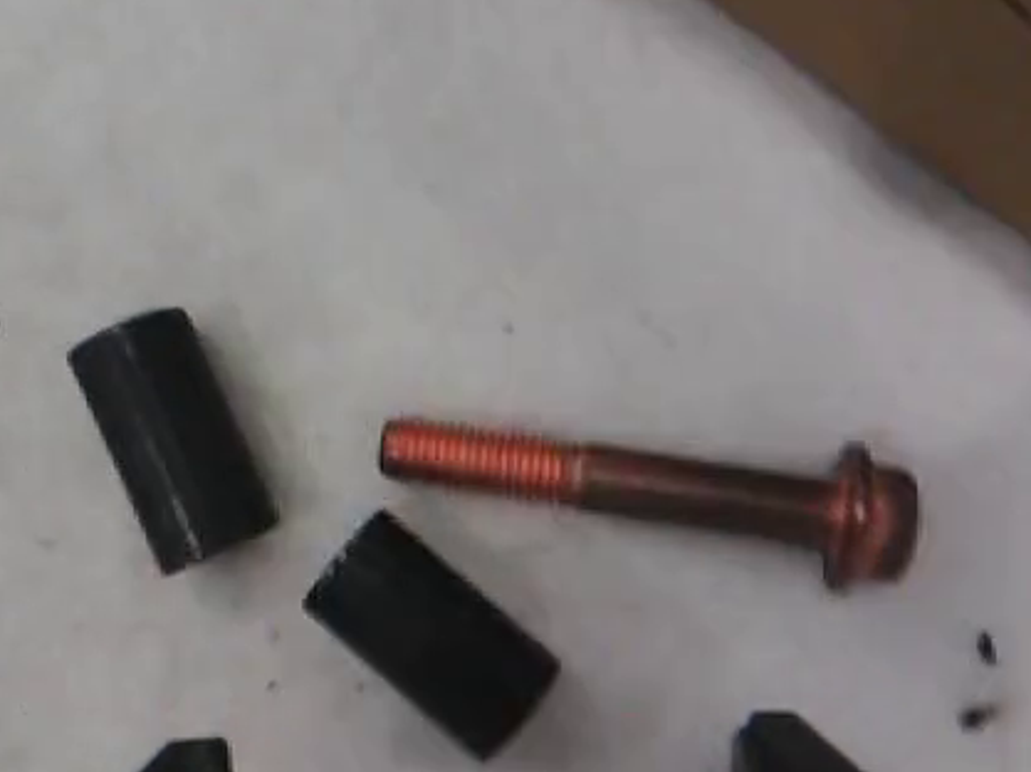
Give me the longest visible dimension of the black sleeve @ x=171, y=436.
About 3.1 cm, I think.
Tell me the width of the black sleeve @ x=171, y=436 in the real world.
It measures about 1.6 cm.
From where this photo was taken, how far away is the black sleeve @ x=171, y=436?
Its depth is about 15.3 cm.
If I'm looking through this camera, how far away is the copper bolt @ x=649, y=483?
Somewhere near 15.9 cm.
